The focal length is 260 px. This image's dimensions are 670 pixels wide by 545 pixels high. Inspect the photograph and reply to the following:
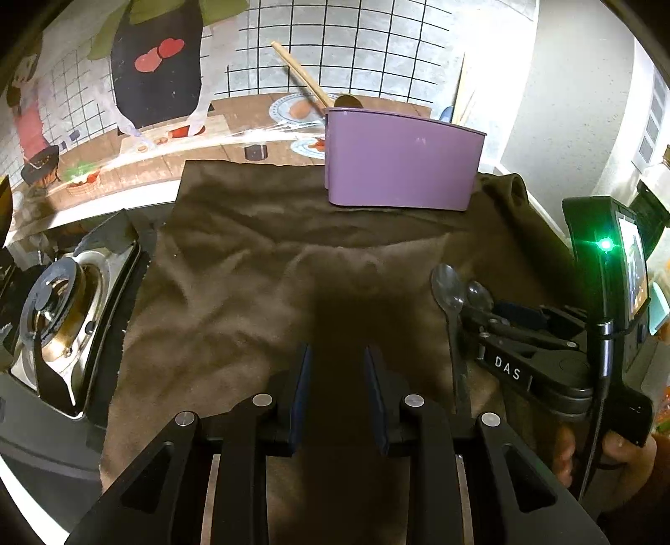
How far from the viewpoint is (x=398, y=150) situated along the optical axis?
236 mm

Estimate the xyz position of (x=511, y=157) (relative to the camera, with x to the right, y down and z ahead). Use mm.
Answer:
(289, -207, 312)

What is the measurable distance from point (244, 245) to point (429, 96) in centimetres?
31.6

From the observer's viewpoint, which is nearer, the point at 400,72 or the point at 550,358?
the point at 550,358

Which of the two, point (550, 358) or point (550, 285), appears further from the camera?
point (550, 285)

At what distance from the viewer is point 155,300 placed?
178 mm

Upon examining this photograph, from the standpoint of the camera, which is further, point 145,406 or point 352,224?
point 352,224

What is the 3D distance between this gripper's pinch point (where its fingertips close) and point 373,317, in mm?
73

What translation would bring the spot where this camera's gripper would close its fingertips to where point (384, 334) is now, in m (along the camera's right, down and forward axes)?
(0.037, 0.004, 0.058)

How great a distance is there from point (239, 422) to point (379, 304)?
15.5 centimetres

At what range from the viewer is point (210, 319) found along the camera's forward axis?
180 mm

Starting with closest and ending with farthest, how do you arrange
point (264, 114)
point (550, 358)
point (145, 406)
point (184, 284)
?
point (550, 358), point (145, 406), point (184, 284), point (264, 114)

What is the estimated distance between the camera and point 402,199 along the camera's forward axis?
0.903ft

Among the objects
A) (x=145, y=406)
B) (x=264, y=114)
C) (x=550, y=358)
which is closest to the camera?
(x=550, y=358)

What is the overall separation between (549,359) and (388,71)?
354 millimetres

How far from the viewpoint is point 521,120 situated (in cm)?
26.5

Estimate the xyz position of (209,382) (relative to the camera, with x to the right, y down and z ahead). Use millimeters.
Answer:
(-87, 68, 152)

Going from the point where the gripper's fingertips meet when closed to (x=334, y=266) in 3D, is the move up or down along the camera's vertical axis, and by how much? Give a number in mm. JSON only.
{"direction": "up", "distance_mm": 49}

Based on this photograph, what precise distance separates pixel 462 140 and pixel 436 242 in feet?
0.406

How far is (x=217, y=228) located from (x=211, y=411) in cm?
16.8

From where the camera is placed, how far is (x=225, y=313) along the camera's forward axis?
18.5 centimetres

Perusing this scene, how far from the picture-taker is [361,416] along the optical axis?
15.0 centimetres

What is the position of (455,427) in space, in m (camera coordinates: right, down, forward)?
(0.038, 0.045, 0.065)

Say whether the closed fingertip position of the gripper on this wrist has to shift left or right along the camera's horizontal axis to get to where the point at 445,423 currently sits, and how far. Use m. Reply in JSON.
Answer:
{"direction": "right", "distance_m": 0.033}

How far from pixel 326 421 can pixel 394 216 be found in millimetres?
216

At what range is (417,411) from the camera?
7.0cm

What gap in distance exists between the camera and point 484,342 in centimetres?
12.8
